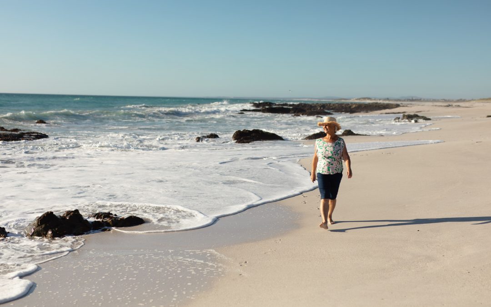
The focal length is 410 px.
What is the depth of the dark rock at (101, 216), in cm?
562.5
